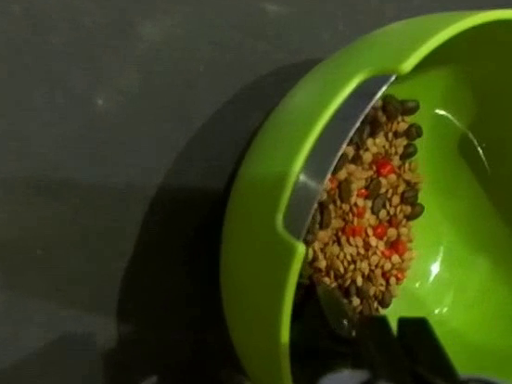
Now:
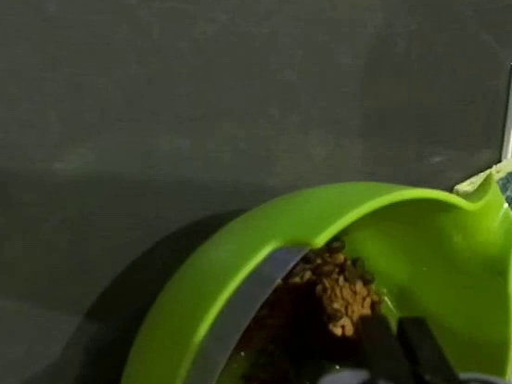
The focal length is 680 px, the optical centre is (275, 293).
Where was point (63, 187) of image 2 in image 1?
[182, 34]
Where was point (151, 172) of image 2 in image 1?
[260, 37]
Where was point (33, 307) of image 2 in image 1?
[142, 147]
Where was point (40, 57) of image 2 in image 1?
out of view
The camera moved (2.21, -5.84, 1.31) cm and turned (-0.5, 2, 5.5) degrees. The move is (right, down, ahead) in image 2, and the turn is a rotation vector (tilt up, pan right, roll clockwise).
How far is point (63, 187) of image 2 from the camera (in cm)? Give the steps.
Match in image 1: (182, 34)
Lens distortion: small
Corrected for the turn = (182, 34) rotated by (0.5, -2, -5.5) degrees = (132, 37)
Shift in y = 37 - 187 = -150 px
Pixels from centre = 37 - 293 = -256 px
Depth = (focal length * move down - pixels from centre * move ahead) / shift = (680 * (-5.84) - (-256) * 1.31) / (-150) = (-3971.2 - (-335.36)) / (-150) = -3635.84 / (-150) = 24.2 cm
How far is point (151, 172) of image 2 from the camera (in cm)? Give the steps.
Match in image 1: (260, 37)
Lens distortion: small
Corrected for the turn = (260, 37) rotated by (0.5, -2, -5.5) degrees = (211, 33)
Shift in y = 33 - 172 = -139 px
Pixels from centre = 33 - 293 = -260 px
Depth = (focal length * move down - pixels from centre * move ahead) / shift = (680 * (-5.84) - (-260) * 1.31) / (-139) = (-3971.2 - (-340.6)) / (-139) = -3630.6 / (-139) = 26.1 cm
